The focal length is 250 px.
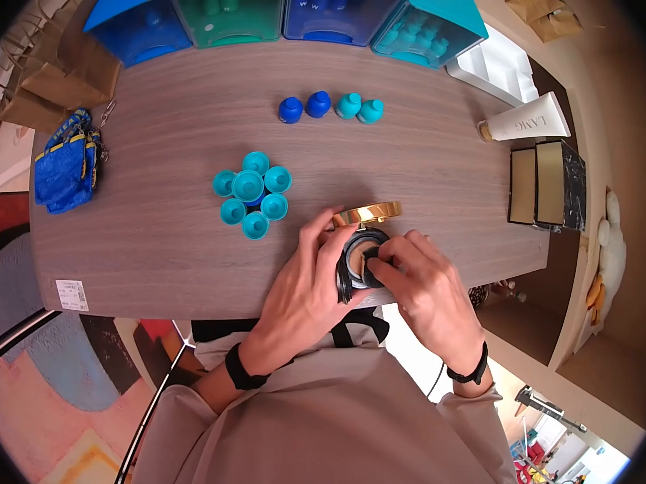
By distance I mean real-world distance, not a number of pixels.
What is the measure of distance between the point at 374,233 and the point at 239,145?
186mm

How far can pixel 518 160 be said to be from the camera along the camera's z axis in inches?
12.19

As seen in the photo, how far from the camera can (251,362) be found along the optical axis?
0.254 m

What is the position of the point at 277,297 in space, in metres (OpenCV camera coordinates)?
(-0.050, 0.062, 0.266)

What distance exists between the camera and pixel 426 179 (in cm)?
30.7

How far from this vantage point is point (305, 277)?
0.236 metres

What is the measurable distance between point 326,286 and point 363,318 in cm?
24.6

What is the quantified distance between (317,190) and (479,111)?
30.8 cm

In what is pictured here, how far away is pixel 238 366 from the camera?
0.257 meters

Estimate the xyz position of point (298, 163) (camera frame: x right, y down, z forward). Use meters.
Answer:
(-0.027, -0.090, 0.273)

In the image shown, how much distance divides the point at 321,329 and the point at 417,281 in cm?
11.6

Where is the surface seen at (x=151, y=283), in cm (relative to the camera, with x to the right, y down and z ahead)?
(-21.5, 5.2, 25.4)

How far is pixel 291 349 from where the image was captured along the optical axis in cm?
25.5

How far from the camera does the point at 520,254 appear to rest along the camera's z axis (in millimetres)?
368

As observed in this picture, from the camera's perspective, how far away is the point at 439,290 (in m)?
0.197

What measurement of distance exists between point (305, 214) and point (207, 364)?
315 mm

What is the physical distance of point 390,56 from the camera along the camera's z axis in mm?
266

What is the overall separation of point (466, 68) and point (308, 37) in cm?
27.3

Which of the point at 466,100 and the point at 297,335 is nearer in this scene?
the point at 297,335
